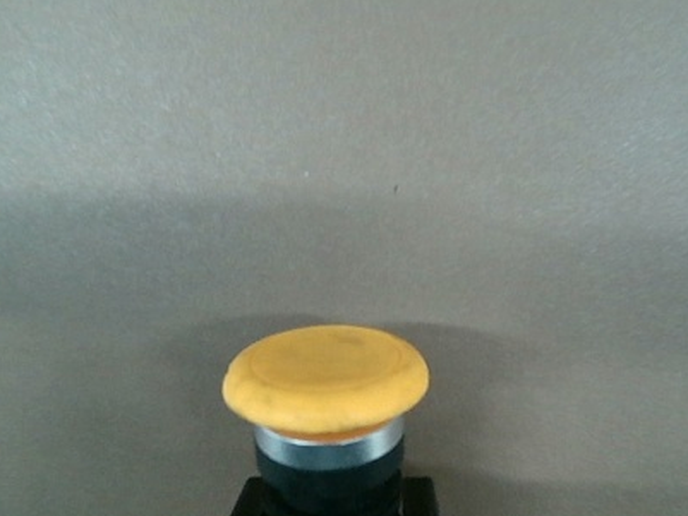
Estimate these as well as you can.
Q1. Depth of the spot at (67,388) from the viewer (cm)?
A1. About 17.8 centimetres from the camera.

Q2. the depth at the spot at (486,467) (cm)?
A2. Roughly 16.2 centimetres from the viewpoint.

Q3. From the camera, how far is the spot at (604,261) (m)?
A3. 0.152 metres or so.

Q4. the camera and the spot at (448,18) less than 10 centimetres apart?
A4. Nope

